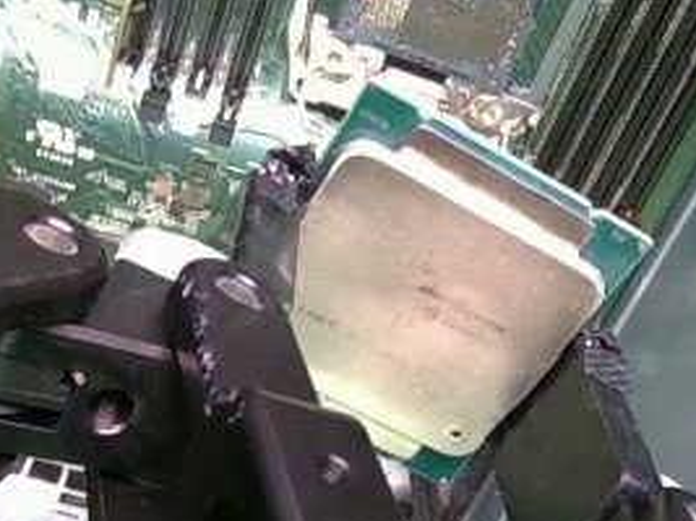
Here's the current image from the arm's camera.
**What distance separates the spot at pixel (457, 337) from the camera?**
14.8 cm

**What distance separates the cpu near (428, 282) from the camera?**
14.5 cm

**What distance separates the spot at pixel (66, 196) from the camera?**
32.2 cm

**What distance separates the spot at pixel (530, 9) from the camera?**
29.2 cm

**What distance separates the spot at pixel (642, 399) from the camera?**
30.3 cm

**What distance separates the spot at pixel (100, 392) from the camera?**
10.8 cm

